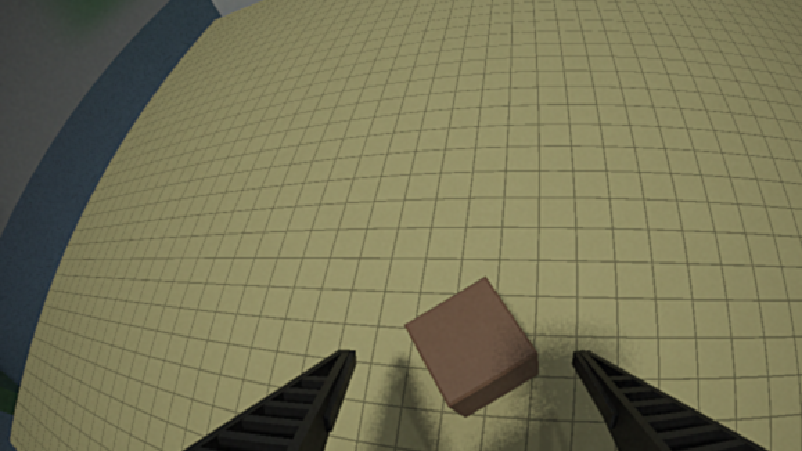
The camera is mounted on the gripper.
In the tool frame, the block at (474, 347) is offset from the fingertips by 0.3cm right, 0.0cm up and 0.8cm forward.
In the tool frame, the spot at (216, 112) is offset from the fingertips by 21.9cm left, 11.7cm up and 24.2cm forward.
In the tool frame, the spot at (277, 374) is offset from the fingertips by 9.0cm left, 3.9cm down and 5.1cm forward.
In the tool frame, the spot at (611, 43) is offset from the fingertips by 11.6cm right, 15.3cm up and 16.6cm forward.
